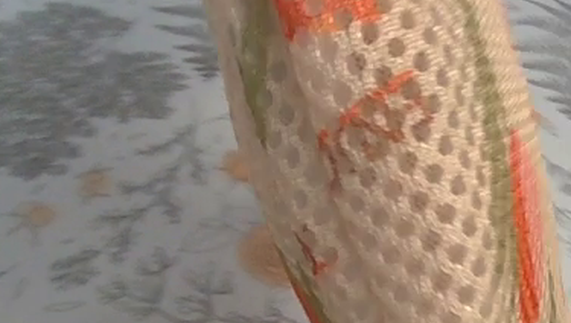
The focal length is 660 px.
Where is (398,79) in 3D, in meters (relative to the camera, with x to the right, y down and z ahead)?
(0.012, -0.009, 0.070)

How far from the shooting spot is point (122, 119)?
1.165ft

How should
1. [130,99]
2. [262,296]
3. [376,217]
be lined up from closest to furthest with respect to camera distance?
[376,217] → [262,296] → [130,99]

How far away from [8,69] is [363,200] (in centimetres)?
33.5

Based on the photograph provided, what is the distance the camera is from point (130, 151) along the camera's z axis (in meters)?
0.34

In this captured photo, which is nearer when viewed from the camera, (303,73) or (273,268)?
(303,73)

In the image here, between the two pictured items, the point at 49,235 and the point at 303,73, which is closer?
the point at 303,73

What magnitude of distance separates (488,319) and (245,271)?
0.23 meters

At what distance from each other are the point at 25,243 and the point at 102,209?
3.4 centimetres

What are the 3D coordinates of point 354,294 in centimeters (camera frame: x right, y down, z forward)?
(0.8, 1.5, 7.3)

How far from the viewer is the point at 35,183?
321mm

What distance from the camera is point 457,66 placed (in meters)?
0.07

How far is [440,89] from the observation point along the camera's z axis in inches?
2.75

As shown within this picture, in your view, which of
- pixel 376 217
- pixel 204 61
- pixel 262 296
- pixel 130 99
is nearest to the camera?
pixel 376 217

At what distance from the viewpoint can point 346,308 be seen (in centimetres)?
7.3

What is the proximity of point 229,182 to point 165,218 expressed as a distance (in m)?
0.04

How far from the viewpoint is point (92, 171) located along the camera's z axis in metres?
0.33

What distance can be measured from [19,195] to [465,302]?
0.28 metres

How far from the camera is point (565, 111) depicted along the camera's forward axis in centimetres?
40.9

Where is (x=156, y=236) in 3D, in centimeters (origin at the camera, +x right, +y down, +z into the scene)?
(-5.5, 3.4, 30.7)

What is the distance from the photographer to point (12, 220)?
0.31m

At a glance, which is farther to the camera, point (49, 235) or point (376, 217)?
point (49, 235)
